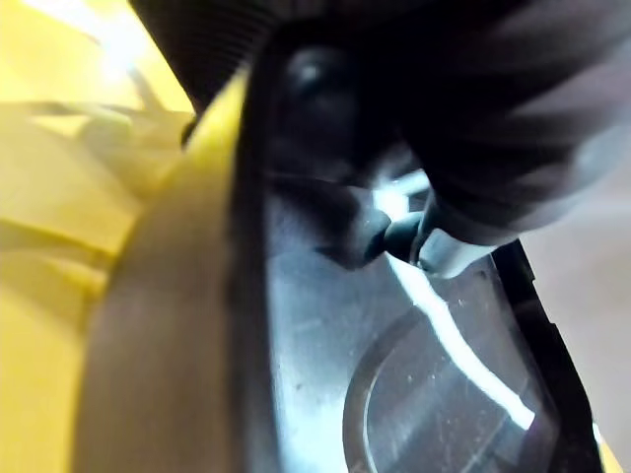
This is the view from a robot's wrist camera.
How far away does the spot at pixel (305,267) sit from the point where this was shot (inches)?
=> 3.4
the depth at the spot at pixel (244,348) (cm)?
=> 7.4
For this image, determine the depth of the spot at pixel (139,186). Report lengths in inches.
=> 4.2
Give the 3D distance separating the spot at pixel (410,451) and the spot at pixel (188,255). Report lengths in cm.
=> 8.6
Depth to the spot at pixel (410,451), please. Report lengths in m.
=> 0.094
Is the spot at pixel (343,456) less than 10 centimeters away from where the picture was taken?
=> Yes
